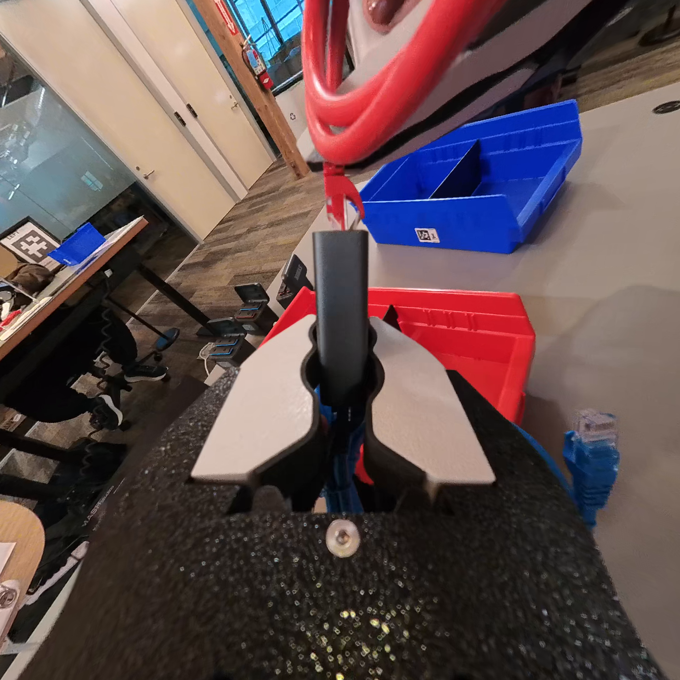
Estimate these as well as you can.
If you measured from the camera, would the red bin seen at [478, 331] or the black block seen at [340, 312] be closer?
The black block
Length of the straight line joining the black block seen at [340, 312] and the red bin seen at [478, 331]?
Approximately 10.1 in
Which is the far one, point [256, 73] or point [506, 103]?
Point [256, 73]
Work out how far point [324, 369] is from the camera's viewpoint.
Approximately 3.8 in
